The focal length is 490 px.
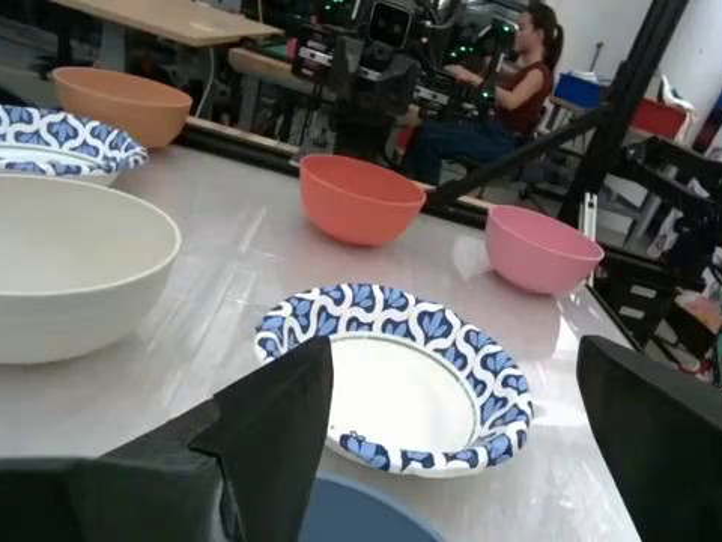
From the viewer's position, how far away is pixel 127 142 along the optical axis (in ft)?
1.778

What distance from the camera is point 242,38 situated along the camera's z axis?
75.96 inches

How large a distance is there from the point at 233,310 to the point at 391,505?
236 millimetres

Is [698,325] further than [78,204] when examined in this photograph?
Yes

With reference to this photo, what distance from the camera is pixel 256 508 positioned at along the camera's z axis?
71mm

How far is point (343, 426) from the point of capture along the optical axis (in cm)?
29.5

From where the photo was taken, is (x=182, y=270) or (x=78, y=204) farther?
(x=182, y=270)

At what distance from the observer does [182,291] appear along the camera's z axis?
39.5 centimetres

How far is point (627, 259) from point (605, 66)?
3439 mm

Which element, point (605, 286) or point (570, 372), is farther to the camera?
point (605, 286)

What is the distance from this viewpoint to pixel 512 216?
636 mm

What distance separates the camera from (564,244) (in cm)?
60.9

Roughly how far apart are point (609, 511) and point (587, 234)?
0.438 meters

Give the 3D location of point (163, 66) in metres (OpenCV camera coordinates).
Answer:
(-0.809, -0.842, 2.098)

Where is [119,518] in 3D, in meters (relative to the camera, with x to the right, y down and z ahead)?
(-0.021, 0.022, 0.045)

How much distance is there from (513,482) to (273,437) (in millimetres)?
270

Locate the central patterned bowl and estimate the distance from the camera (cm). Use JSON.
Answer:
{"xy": [394, 377], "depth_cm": 34.5}

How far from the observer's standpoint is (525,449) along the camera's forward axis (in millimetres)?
326
